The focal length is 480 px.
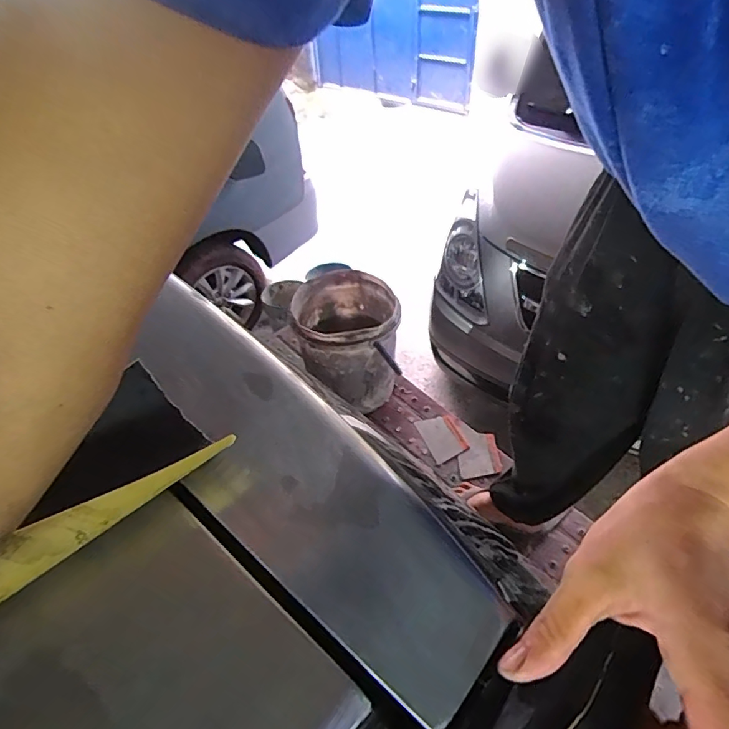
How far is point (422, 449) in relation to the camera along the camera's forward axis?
4.090 ft

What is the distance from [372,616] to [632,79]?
0.861 ft

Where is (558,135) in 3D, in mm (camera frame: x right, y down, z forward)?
(847, -1000, 2097)

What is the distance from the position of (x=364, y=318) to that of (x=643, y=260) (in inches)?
37.59

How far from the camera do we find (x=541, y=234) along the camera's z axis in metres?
2.067

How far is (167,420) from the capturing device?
31.0 centimetres

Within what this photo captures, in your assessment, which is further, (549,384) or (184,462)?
(549,384)

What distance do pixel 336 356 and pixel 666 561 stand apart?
3.240ft

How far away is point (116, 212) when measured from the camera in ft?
0.431

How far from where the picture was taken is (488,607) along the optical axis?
0.835ft

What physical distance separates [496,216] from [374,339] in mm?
1216

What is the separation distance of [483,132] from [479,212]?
451mm

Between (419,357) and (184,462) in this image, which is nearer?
(184,462)

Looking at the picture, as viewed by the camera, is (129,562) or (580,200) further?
(580,200)

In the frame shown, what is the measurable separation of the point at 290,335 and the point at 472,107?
1.604m

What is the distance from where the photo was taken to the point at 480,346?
217.0 cm

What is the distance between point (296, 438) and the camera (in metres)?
0.312

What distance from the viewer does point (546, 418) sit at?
2.501 feet

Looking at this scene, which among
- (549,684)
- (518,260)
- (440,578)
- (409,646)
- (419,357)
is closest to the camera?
(549,684)

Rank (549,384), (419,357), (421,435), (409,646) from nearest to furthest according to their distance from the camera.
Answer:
(409,646) → (549,384) → (421,435) → (419,357)

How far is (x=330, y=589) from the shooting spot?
0.253 metres

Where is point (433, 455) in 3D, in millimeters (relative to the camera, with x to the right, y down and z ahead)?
(177, 233, 1232)

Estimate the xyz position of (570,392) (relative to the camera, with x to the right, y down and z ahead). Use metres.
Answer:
(0.294, 0.040, 0.686)
